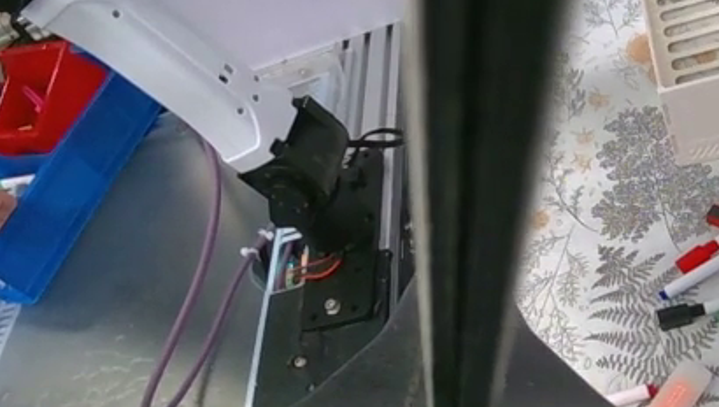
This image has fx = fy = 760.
[INFO] pixel (x=65, y=71) z-depth: 94 cm
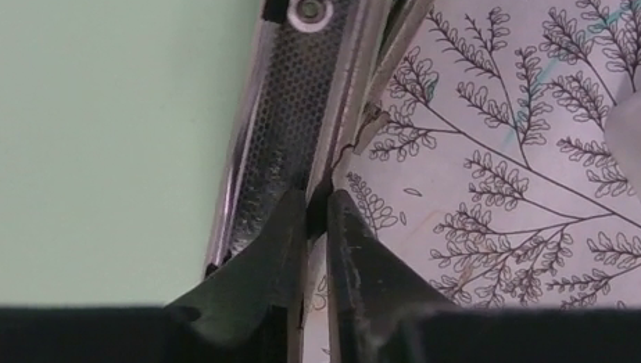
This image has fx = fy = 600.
[INFO] pixel (x=211, y=27) z-depth: 15 cm
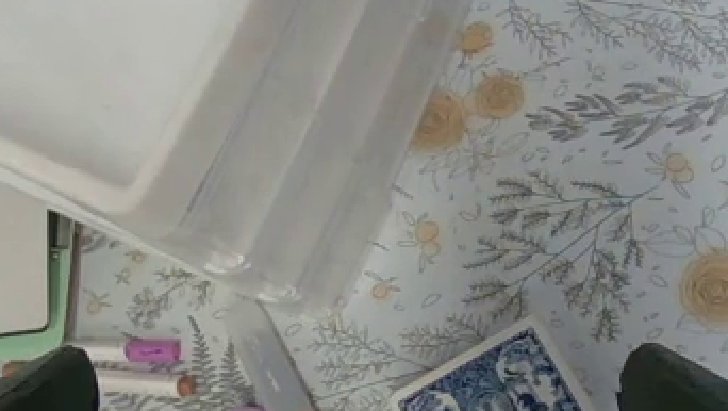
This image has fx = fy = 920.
[INFO] pixel (x=379, y=182) z-depth: 50 cm
